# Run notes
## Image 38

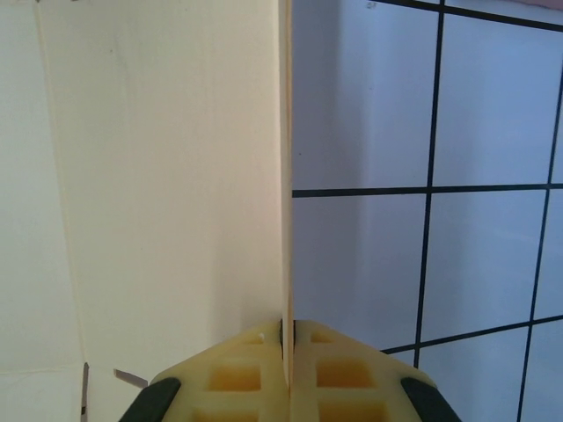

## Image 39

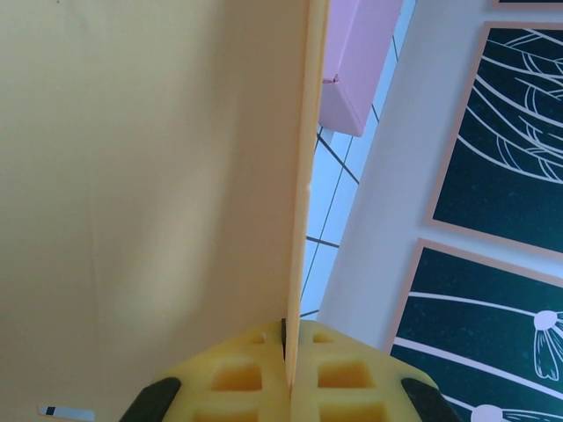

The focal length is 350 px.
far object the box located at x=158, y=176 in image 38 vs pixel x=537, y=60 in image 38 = Pixel x=537, y=60 in image 38
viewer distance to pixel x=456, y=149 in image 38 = 20.6 centimetres
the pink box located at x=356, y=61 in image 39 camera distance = 26.1 centimetres
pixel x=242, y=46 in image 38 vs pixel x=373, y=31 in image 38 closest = Pixel x=242, y=46 in image 38
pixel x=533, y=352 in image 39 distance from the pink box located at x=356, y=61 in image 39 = 43.7 centimetres
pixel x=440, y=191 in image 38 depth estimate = 20.7 centimetres
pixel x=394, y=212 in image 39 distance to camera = 53.5 centimetres
